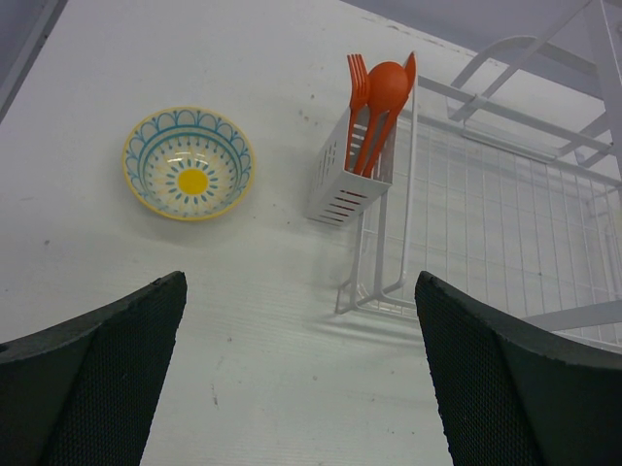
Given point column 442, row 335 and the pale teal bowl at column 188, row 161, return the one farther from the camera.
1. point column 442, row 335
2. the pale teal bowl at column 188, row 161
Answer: 2
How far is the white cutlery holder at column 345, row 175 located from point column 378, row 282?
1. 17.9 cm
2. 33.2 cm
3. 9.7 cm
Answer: 3
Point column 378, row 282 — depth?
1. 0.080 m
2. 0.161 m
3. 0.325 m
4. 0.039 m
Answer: 3
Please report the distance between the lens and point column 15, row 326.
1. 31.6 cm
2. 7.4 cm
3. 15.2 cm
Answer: 1
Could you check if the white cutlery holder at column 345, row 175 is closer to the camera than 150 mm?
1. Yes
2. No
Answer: 2
